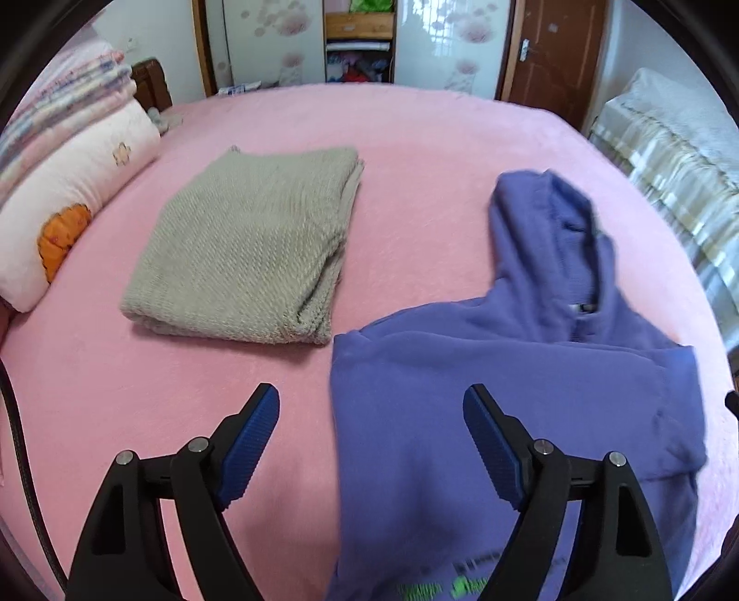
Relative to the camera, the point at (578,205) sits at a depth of 32.0 cm.
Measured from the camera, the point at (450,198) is 38.7 cm away.
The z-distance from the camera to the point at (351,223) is 34.9 cm.
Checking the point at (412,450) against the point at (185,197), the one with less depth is the point at (412,450).
